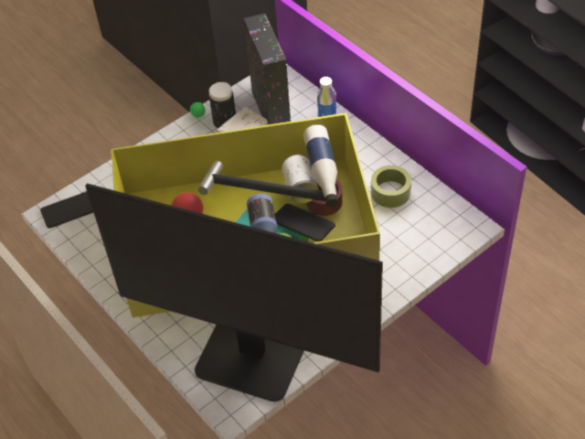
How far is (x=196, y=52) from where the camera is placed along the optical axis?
3426 mm

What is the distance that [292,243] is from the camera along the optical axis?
6.229ft

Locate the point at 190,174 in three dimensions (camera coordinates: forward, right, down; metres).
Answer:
(2.637, -0.266, -0.118)

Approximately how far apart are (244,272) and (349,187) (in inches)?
26.43

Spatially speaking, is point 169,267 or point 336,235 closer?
point 169,267

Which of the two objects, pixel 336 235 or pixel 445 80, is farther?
pixel 445 80

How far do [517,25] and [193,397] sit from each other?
178.6 cm

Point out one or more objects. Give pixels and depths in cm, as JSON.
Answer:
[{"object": "bottle", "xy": [322, 162], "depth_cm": 245.1}]

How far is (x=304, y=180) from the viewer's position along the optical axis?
248.2cm

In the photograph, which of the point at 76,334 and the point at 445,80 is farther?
the point at 445,80

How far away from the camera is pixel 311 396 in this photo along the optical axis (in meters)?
2.98

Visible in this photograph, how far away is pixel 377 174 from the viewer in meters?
2.59

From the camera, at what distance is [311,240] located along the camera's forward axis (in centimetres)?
252.3

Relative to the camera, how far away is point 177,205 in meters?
2.52

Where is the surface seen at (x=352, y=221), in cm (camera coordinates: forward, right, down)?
(255.4, 15.1, 0.6)

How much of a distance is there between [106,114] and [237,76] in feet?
2.05

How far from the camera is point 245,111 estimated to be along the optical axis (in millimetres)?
2744

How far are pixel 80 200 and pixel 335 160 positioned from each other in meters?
0.68
